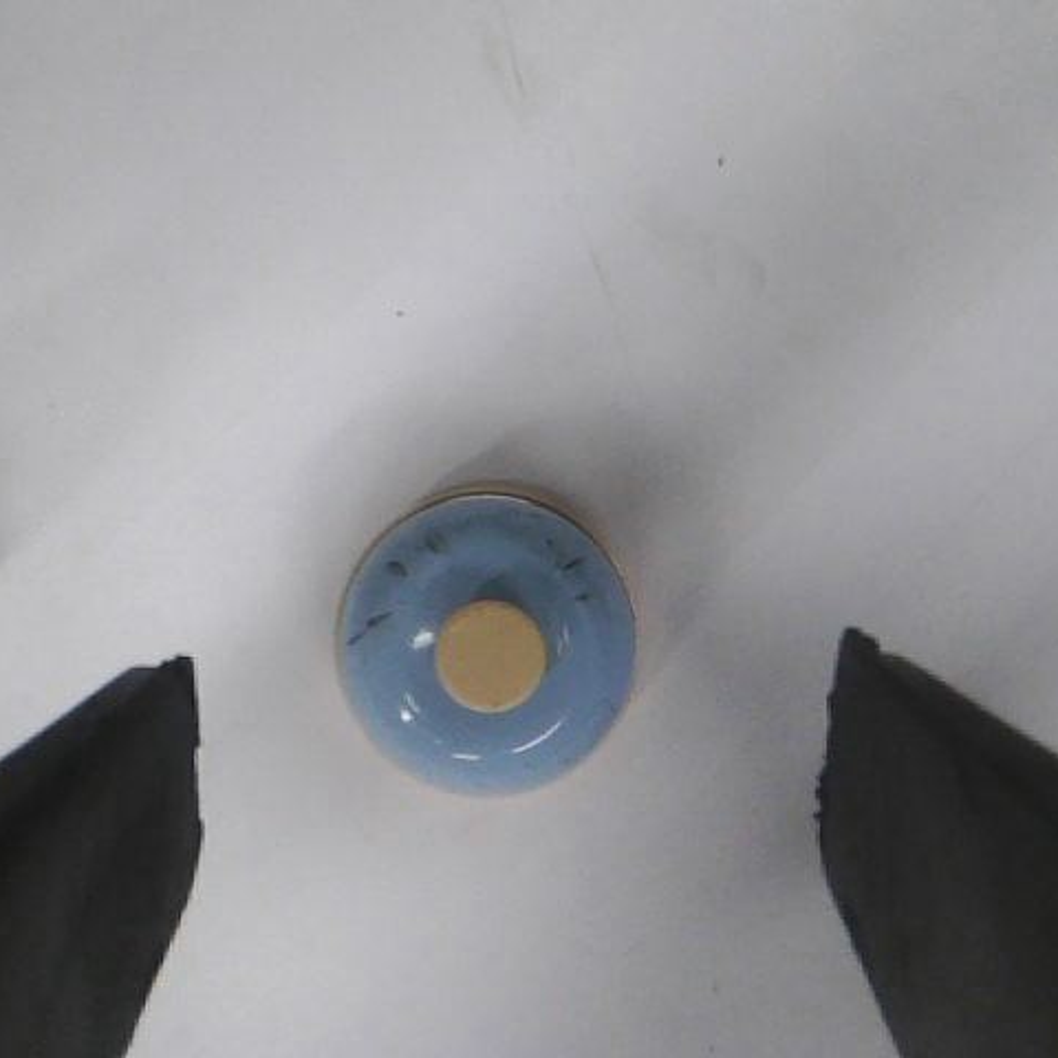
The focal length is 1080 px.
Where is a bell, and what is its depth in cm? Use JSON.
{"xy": [488, 657], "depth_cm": 19.1}
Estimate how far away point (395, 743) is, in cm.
20.0
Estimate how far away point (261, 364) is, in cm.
23.2
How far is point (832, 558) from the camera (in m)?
0.230
